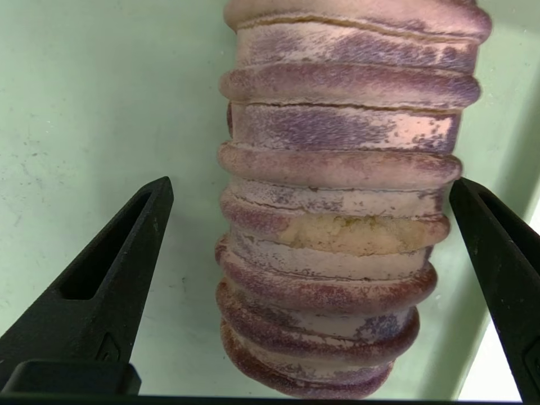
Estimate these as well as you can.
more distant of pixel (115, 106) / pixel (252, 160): pixel (115, 106)
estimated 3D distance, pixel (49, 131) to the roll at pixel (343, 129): 4.2 inches
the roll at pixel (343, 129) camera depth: 3.3 inches
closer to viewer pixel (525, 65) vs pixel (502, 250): pixel (502, 250)
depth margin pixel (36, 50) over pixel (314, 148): 1.5 inches
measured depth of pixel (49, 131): 5.1 inches
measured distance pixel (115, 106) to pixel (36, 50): 1.2 inches
